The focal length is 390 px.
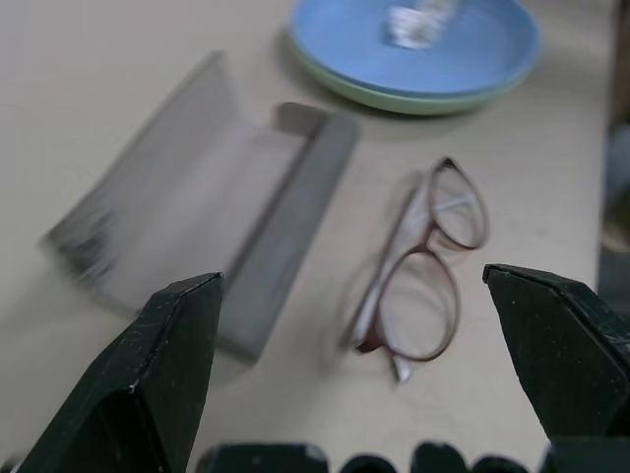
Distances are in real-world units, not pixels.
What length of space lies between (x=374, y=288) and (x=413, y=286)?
0.02 m

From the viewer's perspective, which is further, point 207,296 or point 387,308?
point 387,308

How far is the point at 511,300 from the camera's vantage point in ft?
0.31

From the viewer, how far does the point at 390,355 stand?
0.17 meters

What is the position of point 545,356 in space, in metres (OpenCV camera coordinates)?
(0.048, 0.024, 0.079)

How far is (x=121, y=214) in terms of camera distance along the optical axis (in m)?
0.17

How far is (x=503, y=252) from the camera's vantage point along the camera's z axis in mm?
211

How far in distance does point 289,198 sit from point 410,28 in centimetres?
23.0

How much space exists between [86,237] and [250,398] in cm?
9.4

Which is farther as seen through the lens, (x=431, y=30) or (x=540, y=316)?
(x=431, y=30)

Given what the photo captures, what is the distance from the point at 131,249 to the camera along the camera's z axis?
0.18 meters

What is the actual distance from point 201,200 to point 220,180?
1.7cm

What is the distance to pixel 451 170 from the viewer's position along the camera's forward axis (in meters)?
0.24

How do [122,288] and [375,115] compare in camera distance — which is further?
[375,115]

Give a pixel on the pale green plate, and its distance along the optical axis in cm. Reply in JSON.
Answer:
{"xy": [413, 101], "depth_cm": 24.8}

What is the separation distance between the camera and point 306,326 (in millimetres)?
181

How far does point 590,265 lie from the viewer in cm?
21.1

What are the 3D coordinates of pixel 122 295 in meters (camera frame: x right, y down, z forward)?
(-0.089, 0.026, 0.178)
